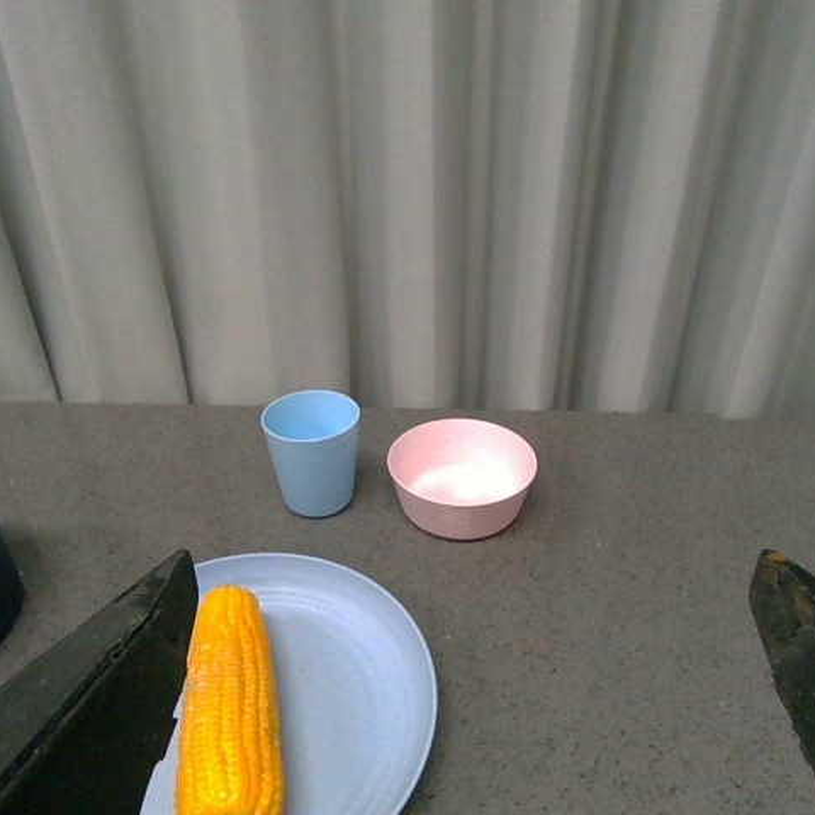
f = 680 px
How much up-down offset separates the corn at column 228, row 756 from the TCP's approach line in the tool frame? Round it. Down: 23 centimetres
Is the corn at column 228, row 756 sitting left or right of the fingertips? Left
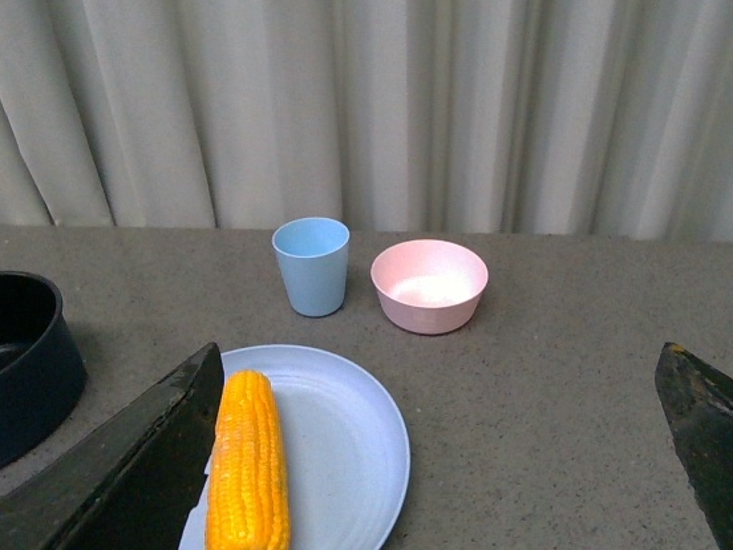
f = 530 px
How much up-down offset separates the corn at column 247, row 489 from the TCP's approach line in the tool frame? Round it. Down: 23 centimetres
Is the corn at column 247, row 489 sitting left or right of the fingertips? Left
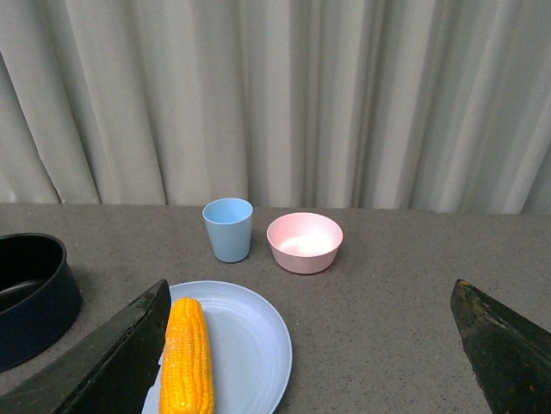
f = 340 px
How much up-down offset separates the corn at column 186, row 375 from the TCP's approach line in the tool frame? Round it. Down: 23 centimetres
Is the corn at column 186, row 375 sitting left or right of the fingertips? Left
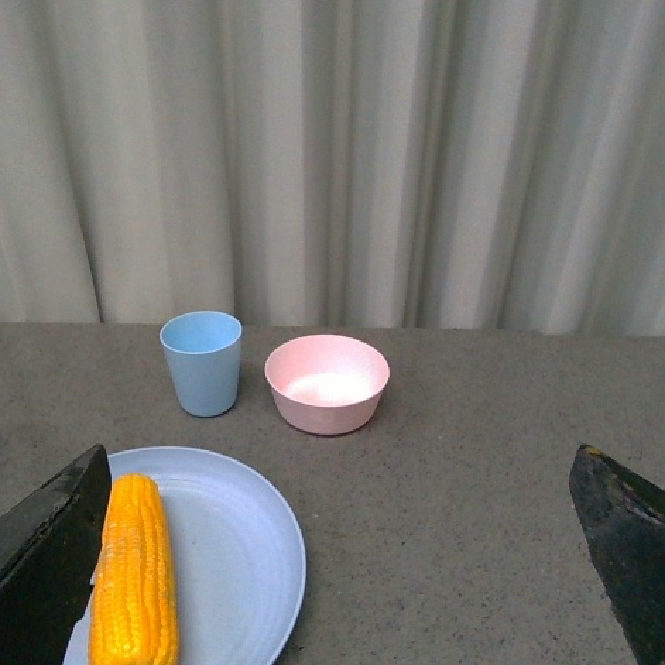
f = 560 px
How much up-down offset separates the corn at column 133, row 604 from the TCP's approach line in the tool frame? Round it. Down: 23 centimetres
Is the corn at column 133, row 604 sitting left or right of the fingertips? Left
